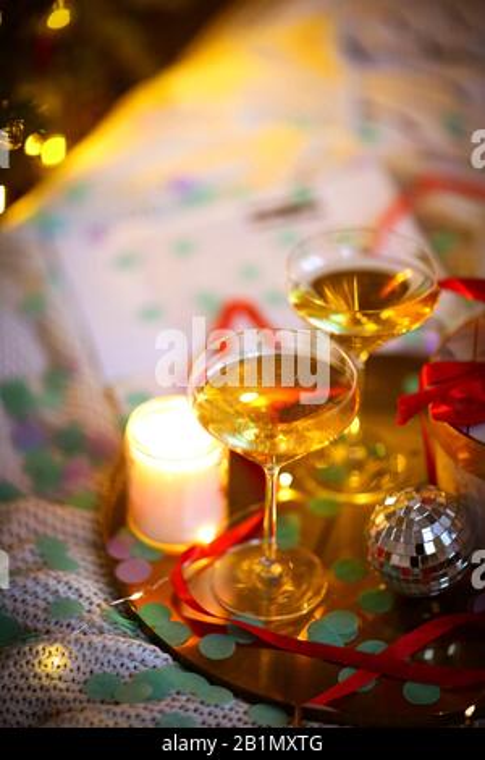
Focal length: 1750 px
Tell me if the small disco ball seen at (x=421, y=540) would slide into a 20mm opening without touching the sides.

no

Estimate the white pillar candle seen at (x=173, y=476)'s real width, not how big it looks in the image. No need to be exact.

58mm

Range to the glass base seen at (x=269, y=582)? No need to be exact.

994mm

